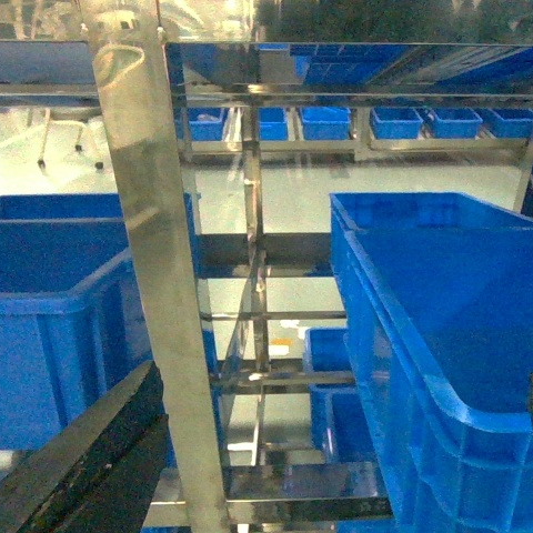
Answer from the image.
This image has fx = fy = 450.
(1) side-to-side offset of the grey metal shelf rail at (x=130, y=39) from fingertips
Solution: 0.096 meters left
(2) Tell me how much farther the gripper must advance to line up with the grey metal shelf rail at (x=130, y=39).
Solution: 0.171 meters
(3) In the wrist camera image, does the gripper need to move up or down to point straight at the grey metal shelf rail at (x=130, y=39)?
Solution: Up
